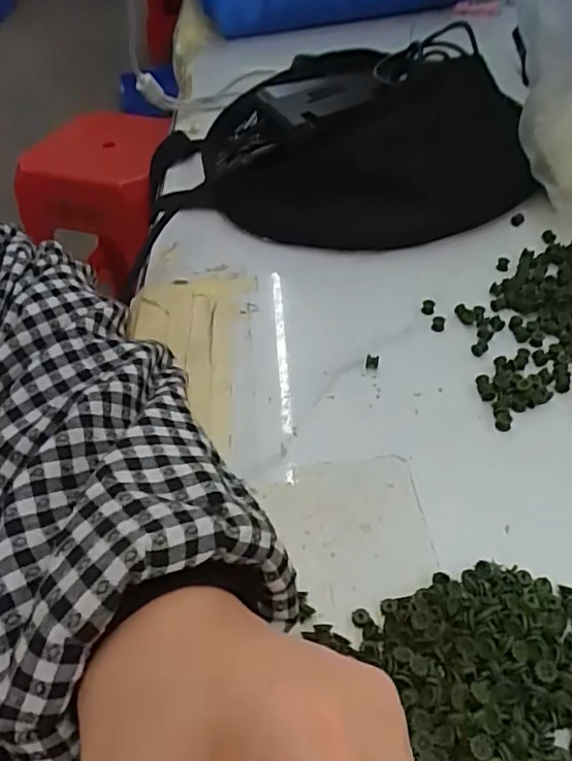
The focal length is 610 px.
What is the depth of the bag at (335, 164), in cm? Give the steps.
Endpoints: (136, 257), (536, 182)
Physical span ~ 29.6 cm
Apparent span = sqrt((536 - 136)**2 + (257 - 182)**2) = 407 px
Depth = focal length * physical span / apparent span = 610 * 29.6 / 407 = 44.4 cm
